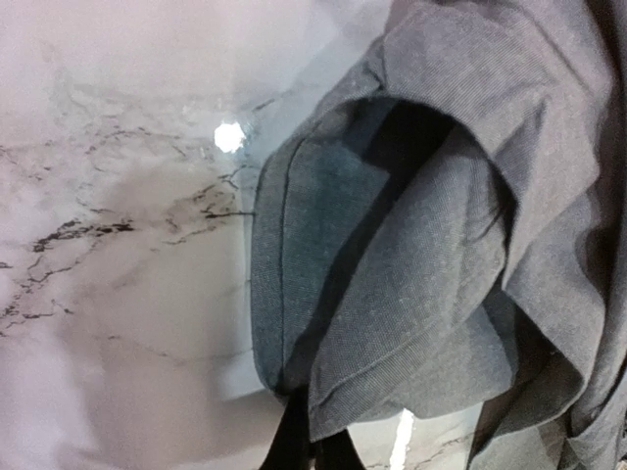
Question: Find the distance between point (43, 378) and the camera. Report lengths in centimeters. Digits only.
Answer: 7.0

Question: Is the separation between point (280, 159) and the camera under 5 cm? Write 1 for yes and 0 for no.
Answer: 0

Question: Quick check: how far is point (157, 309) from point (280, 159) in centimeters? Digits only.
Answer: 5.2

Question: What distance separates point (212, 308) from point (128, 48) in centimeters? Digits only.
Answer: 7.4

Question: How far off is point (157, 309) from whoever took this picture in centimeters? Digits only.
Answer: 8.1

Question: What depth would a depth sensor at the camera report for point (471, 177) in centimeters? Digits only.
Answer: 6.8

